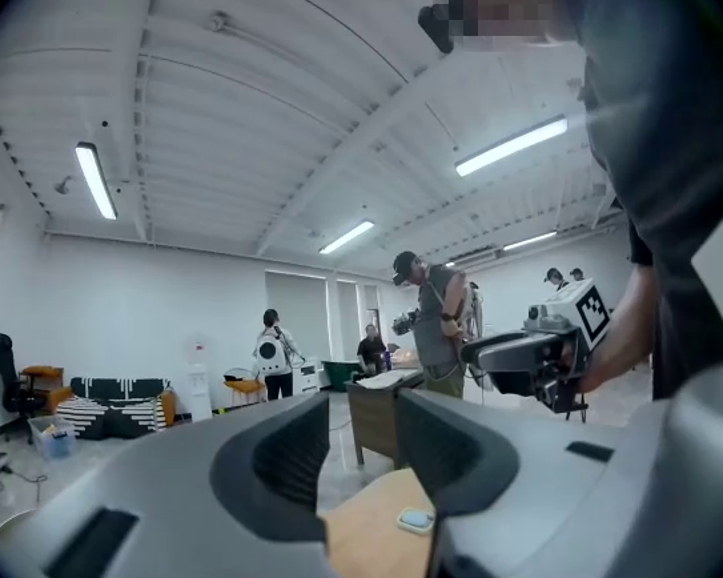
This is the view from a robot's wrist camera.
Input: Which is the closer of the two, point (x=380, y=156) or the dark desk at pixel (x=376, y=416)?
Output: The dark desk at pixel (x=376, y=416).
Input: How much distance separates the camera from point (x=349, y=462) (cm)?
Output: 138.6 centimeters.
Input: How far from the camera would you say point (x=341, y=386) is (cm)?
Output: 364.9 centimeters.
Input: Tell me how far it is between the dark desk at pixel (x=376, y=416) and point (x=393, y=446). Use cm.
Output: 24.9 centimeters.
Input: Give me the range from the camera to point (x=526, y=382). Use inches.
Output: 7.2 inches.
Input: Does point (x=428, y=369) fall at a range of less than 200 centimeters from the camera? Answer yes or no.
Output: Yes.
